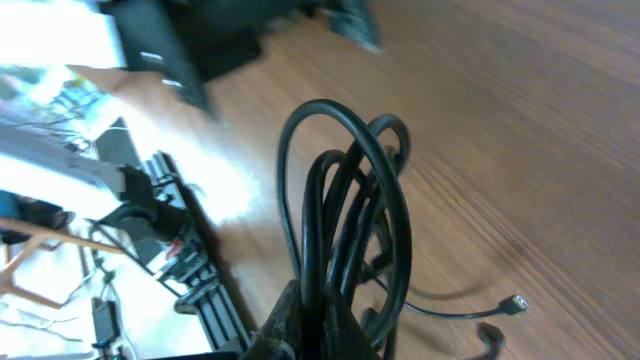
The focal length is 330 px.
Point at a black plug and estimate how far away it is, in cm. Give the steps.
Position in the image: (512, 305)
Edge pixels: (500, 311), (525, 300)
Span in the image = √((525 − 500)² + (311 − 300)²) = 27 px
Real span ≈ 3.0 cm
Depth = focal length × real span ÷ span in the image = 330 × 3.0 ÷ 27 = 36.7 cm
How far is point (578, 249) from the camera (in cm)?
36.1
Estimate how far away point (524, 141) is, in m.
0.429
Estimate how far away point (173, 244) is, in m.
0.538
